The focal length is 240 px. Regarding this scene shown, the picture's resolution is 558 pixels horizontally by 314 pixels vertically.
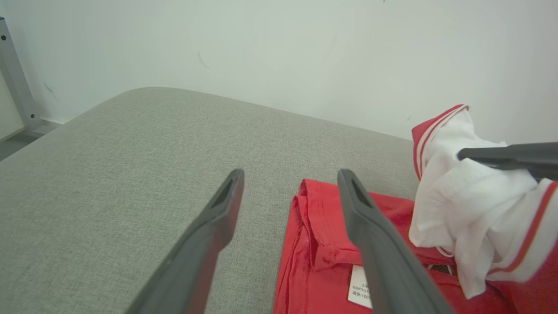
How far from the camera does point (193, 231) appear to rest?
7.5cm

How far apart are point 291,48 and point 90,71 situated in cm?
53.0

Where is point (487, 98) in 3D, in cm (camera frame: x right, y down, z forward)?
(53.1, -15.0, 56.1)

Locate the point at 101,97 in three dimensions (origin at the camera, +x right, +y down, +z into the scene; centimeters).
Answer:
(-49.1, -16.5, 64.5)

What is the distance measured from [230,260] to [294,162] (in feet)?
0.480

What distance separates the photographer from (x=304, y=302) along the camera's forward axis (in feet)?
0.557

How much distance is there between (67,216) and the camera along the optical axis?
0.197 metres

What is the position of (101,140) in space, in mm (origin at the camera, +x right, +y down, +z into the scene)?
(-216, -20, 285)

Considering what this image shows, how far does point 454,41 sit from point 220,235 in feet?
2.173

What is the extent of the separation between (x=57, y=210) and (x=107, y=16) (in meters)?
0.547

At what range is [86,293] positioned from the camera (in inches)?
6.23

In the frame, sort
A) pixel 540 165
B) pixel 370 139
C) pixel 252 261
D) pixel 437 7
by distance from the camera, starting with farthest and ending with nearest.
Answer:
pixel 437 7
pixel 370 139
pixel 252 261
pixel 540 165

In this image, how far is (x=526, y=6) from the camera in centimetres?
45.0

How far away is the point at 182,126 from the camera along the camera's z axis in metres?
0.329

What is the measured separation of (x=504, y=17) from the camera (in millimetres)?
467

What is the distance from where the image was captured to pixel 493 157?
140 millimetres

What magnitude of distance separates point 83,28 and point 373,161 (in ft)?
2.370

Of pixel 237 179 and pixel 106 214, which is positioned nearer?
pixel 237 179

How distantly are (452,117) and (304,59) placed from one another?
43.3 cm

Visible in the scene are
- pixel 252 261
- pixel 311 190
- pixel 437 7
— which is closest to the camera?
pixel 252 261

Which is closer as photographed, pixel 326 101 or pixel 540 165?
pixel 540 165

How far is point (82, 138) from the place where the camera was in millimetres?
286

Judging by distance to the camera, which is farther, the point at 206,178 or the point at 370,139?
the point at 370,139
